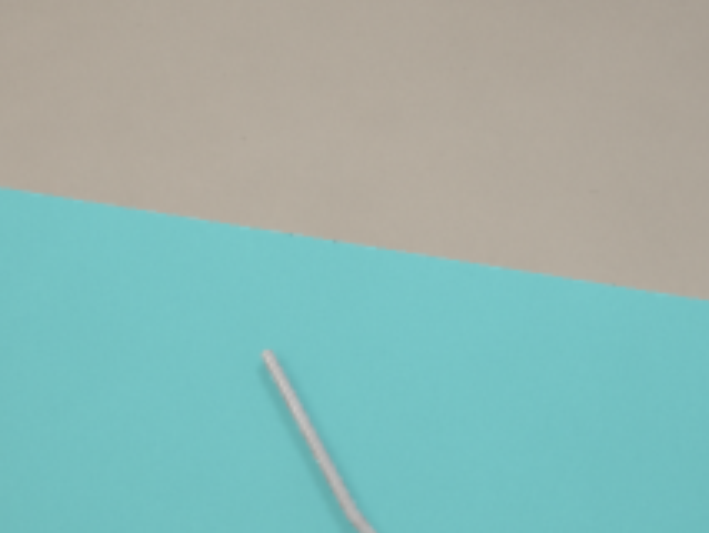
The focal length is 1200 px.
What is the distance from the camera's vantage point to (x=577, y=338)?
1.177 ft

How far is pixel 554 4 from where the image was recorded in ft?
4.27

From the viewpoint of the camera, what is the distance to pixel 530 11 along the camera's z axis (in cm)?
130.0

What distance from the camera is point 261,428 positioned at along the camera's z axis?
0.35 metres

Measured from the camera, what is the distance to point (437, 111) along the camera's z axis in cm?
123.6

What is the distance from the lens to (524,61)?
1262 mm

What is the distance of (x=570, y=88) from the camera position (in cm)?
123.6

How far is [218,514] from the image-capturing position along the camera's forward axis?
33.9 cm
